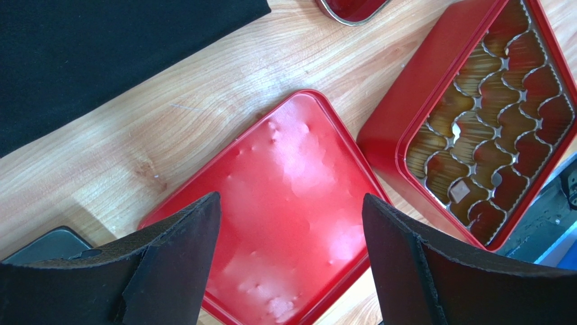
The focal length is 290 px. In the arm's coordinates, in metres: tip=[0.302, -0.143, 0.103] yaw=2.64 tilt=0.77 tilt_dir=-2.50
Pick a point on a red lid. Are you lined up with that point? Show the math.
Red lid: at (291, 176)
Going straight down, the gripper lands at: (248, 167)
Gap right in the picture ~ 0.038 m
Gap up in the picture ~ -0.011 m
Picture right, in the arm's axes = (cos(yaw), sin(yaw)) = (cos(2.64), sin(2.64)) = (-0.877, 0.481)
Picture up, in the arm's axes = (-sin(yaw), cos(yaw)) = (-0.481, -0.877)
Move = gap right * picture right + gap up * picture up = 0.038 * (-0.877, 0.481) + (-0.011) * (-0.481, -0.877) = (-0.028, 0.028) m
Goal = tip + move = (0.302, -0.143) + (-0.028, 0.028) = (0.274, -0.115) m
Length of the move = sqrt((-0.028)**2 + 0.028**2) = 0.040 m
Lined up (within 0.02 m)? 0.040 >= 0.02, so no
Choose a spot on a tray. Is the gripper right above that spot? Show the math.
Tray: at (465, 154)
Going straight down, the gripper lands at: (248, 167)
Gap right in the picture ~ 0.207 m
Gap up in the picture ~ 0.004 m
Picture right, in the arm's axes = (cos(yaw), sin(yaw)) = (cos(2.64), sin(2.64)) = (-0.877, 0.481)
Picture up, in the arm's axes = (-sin(yaw), cos(yaw)) = (-0.481, -0.877)
Move = gap right * picture right + gap up * picture up = 0.207 * (-0.877, 0.481) + 0.004 * (-0.481, -0.877) = (-0.183, 0.096) m
Goal = tip + move = (0.302, -0.143) + (-0.183, 0.096) = (0.119, -0.047) m
Length of the move = sqrt((-0.183)**2 + 0.096**2) = 0.207 m
Lined up (within 0.02 m)? 0.207 >= 0.02, so no
